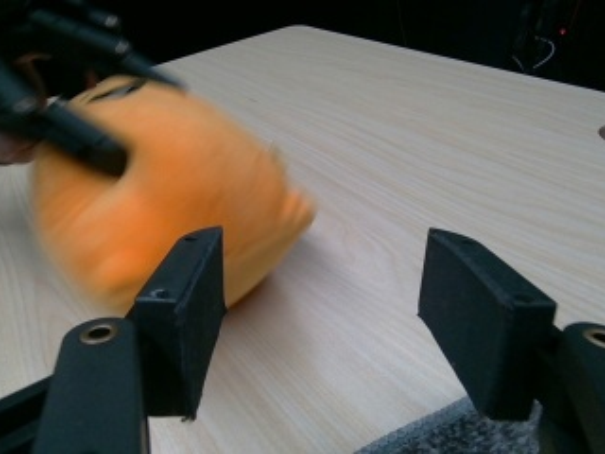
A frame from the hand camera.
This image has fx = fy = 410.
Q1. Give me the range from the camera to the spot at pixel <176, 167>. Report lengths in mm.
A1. 171

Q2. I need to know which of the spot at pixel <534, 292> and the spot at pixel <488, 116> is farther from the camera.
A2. spot at pixel <488, 116>

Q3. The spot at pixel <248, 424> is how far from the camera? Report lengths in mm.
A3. 186

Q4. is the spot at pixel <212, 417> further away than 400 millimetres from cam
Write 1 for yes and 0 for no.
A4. 0

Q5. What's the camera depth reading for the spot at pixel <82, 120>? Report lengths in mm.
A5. 175

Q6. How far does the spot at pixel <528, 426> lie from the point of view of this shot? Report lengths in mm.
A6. 161

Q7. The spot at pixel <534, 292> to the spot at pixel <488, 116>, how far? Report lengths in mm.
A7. 387

